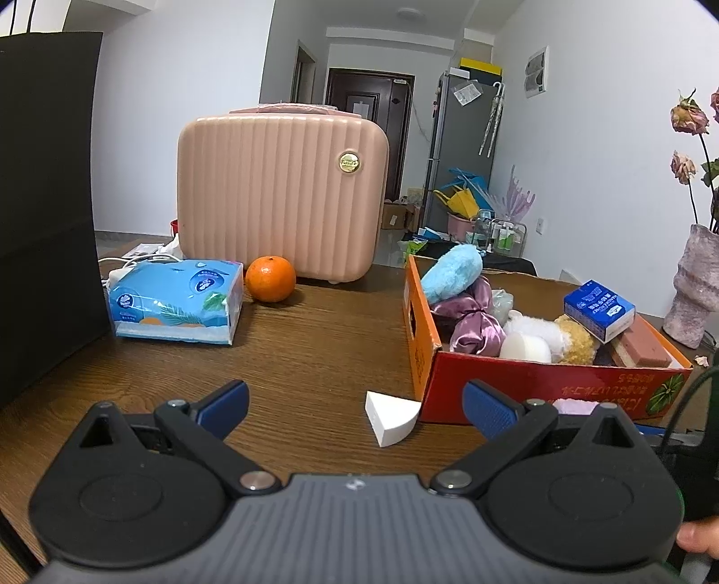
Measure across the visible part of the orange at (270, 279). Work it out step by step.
Actual span ≈ 5.8 cm
Edge pixels: (270, 255), (270, 302)
Span in the image = 302 - 255 = 47 px
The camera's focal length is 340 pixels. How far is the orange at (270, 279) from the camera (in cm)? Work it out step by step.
Distance from the camera = focal length * actual span / span in the image = 340 * 5.8 / 47 = 42.0 cm
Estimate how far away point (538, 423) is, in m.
0.079
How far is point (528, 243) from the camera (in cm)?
185.0
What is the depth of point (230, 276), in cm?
34.1
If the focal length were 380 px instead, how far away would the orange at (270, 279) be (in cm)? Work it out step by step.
Distance from the camera = focal length * actual span / span in the image = 380 * 5.8 / 47 = 46.9 cm
